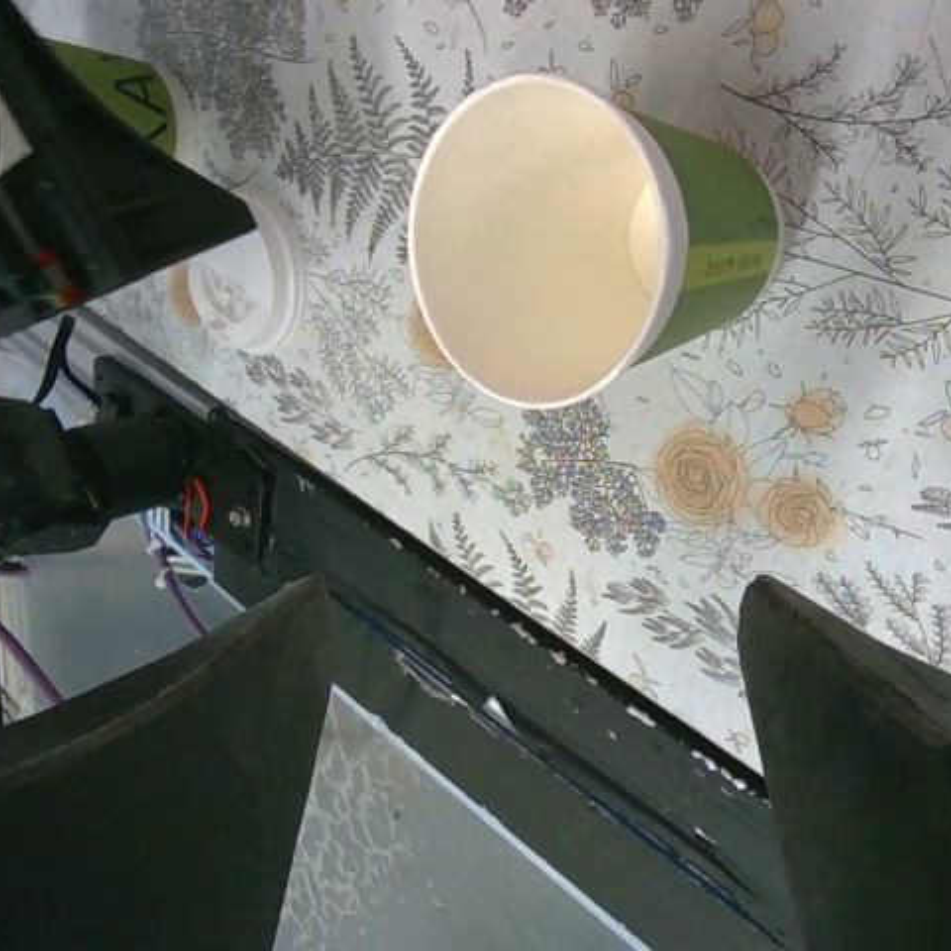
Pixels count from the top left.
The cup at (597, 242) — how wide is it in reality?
10.1 centimetres or so.

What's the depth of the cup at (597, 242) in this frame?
Looks like 30.6 centimetres.

